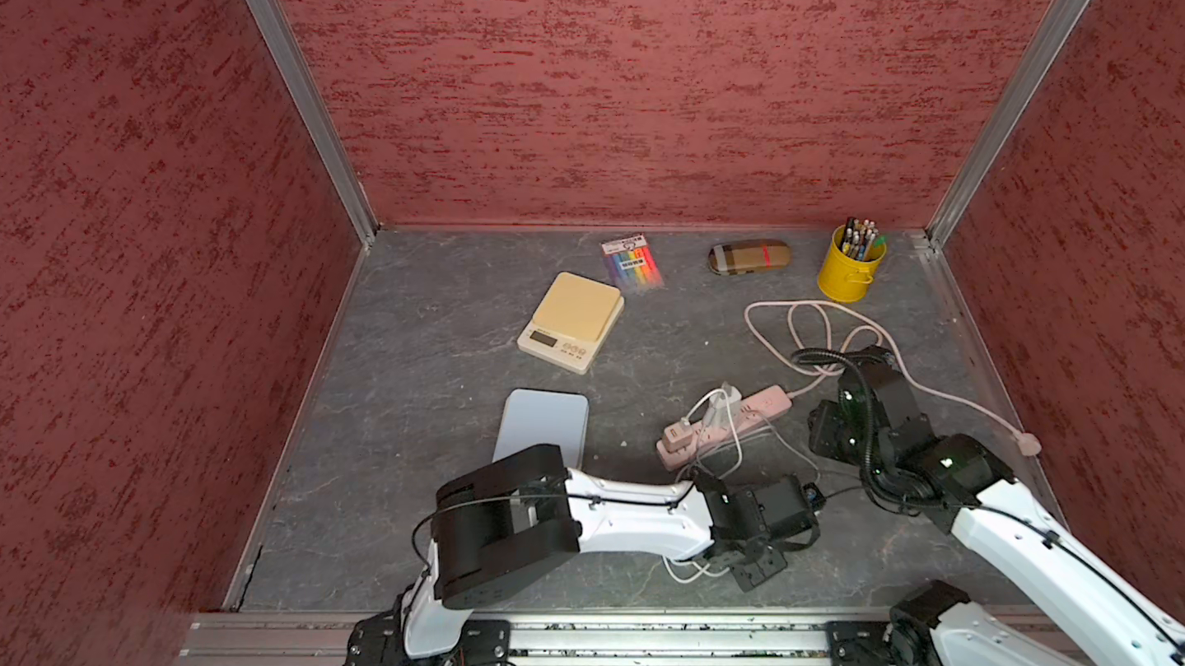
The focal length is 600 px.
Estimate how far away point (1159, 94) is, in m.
0.76
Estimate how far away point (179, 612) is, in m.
0.75
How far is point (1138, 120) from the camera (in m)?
0.79
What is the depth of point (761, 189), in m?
1.18
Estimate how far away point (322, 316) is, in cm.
110.7
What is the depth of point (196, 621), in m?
0.78
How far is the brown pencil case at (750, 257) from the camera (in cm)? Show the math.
Endpoints: (707, 257), (793, 257)
Actual size ~ 16.9 cm
Size in pixels = 793 - 707 = 86 px
Distance from the camera = focal length * actual size / size in pixels = 600 * 16.9 / 86 = 117.9 cm
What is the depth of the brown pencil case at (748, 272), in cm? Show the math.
Endpoints: (718, 274), (779, 271)
Actual size ~ 11.9 cm
Size in pixels = sqrt((779 - 718)**2 + (274 - 271)**2) = 61 px
Distance from the camera = focal length * actual size / size in pixels = 600 * 11.9 / 61 = 117.0 cm
